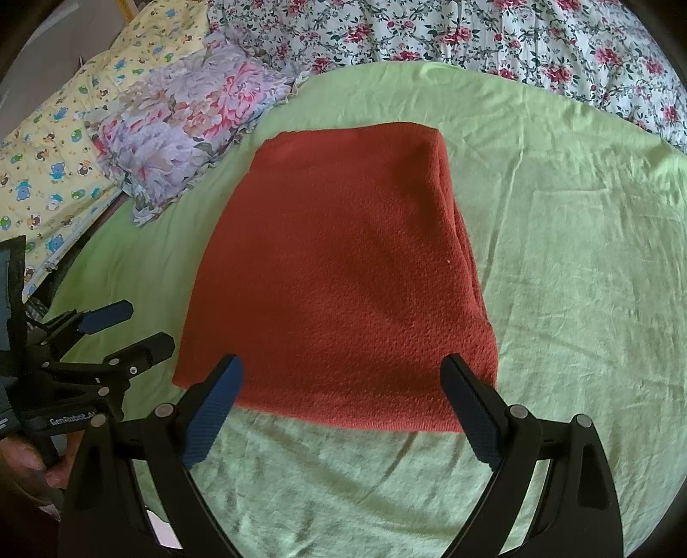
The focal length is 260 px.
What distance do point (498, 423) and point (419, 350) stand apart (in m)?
0.079

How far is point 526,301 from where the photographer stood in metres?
0.165

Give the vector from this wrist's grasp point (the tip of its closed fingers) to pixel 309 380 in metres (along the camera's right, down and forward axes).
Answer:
(-0.019, 0.018, 0.019)

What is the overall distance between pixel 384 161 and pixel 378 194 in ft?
0.160

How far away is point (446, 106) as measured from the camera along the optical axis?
0.932 feet

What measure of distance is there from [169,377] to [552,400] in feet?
1.075

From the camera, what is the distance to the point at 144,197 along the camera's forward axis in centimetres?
37.3

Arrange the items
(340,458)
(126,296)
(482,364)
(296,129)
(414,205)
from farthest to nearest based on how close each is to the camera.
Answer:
(296,129) > (126,296) > (414,205) > (340,458) > (482,364)

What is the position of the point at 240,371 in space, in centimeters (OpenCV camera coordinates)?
(-4.4, 3.8, 10.8)

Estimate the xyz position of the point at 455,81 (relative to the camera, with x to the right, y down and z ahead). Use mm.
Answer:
(177, -315, 290)

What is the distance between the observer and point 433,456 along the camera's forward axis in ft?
0.441

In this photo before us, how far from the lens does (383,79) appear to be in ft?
1.114

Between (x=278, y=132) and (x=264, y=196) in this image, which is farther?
(x=278, y=132)

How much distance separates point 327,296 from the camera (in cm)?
17.2

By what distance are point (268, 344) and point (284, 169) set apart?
0.649 ft

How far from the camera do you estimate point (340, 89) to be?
1.173 feet

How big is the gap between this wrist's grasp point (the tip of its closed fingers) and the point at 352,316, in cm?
3.7

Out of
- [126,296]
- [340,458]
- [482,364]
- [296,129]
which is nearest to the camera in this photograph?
[482,364]

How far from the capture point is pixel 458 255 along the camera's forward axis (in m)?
0.152

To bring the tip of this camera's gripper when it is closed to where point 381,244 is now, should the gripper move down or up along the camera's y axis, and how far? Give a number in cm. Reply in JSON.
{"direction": "up", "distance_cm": 6.5}

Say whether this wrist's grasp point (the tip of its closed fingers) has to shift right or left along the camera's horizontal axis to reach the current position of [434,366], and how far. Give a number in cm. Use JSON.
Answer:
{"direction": "right", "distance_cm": 5.1}

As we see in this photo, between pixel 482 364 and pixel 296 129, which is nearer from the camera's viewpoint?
pixel 482 364

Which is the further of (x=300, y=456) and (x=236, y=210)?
(x=236, y=210)

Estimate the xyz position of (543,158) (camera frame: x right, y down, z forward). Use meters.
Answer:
(0.243, -0.154, 0.221)

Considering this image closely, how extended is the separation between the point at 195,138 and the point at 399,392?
1.551ft

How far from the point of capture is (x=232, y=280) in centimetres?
20.1

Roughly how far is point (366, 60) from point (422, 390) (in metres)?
0.527
